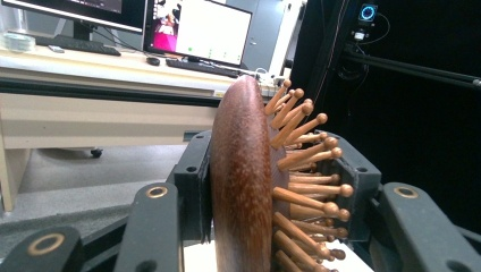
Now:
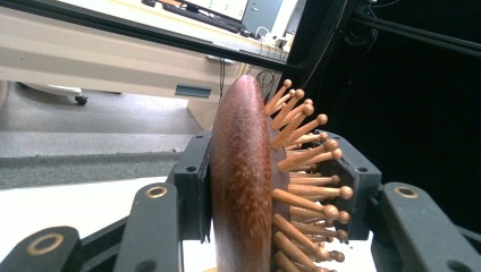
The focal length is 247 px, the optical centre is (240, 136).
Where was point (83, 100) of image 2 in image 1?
[98, 152]
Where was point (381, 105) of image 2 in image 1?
[382, 135]
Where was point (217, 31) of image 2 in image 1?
[217, 79]
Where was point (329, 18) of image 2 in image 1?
[320, 58]
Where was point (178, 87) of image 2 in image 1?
[186, 134]
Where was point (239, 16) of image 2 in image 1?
[238, 61]
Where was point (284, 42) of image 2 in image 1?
[281, 80]
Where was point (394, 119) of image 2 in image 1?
[397, 148]
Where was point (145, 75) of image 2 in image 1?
[154, 127]
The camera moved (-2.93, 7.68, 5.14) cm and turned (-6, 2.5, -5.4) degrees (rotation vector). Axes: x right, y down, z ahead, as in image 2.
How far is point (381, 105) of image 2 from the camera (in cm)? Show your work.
Match in image 1: (382, 135)
Lens distortion: small
Corrected for the turn = (382, 135) rotated by (6, -2.5, 5.4) degrees = (369, 122)
Disparity in y = 122 - 105 = 17 px
Pixels from centre = 122 - 136 = -14 px
Depth = (focal length × move down - pixels from centre × move ahead) / disparity = (247 × 7.68 - (-14) × 5.14) / 17 = (1896.96 - (-71.96)) / 17 = 1968.92 / 17 = 115.8 cm
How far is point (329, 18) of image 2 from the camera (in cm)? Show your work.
Match in image 1: (320, 58)
Lens distortion: small
Corrected for the turn = (320, 58) rotated by (6, -2.5, 5.4) degrees = (319, 38)
Disparity in y = 38 - 18 = 20 px
Pixels from centre = 38 - 136 = -98 px
Depth = (focal length × move down - pixels from centre × move ahead) / disparity = (247 × 7.68 - (-98) × 5.14) / 20 = (1896.96 - (-503.72)) / 20 = 2400.68 / 20 = 120.0 cm
